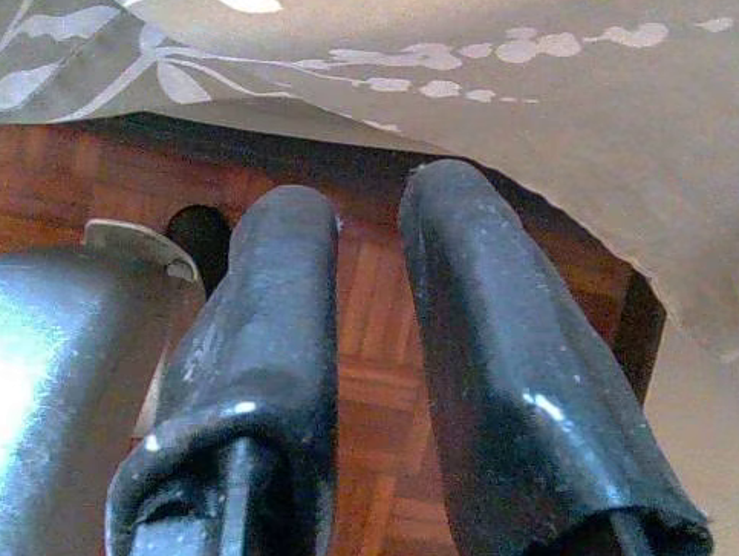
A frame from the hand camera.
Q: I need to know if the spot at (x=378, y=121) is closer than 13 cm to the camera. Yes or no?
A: no
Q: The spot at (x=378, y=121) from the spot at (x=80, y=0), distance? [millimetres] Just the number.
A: 112
